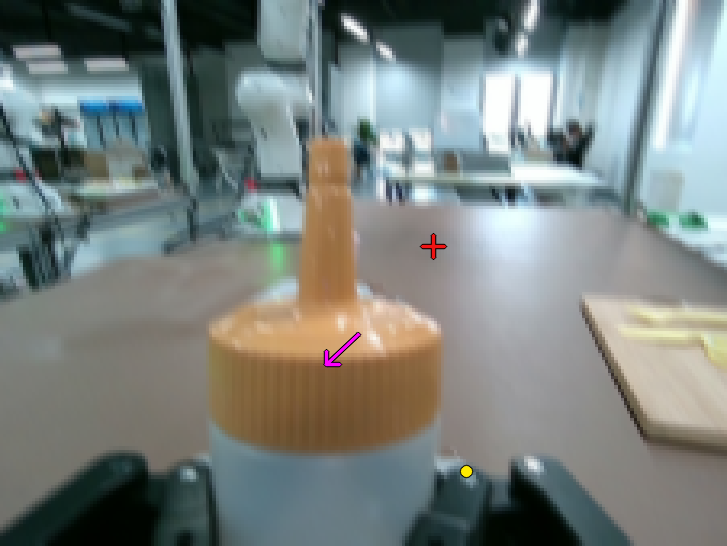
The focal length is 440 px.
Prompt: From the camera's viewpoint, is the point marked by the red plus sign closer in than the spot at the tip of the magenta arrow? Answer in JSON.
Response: {"answer": false}

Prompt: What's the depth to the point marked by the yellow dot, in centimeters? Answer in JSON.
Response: {"answer_cm": 11.6}

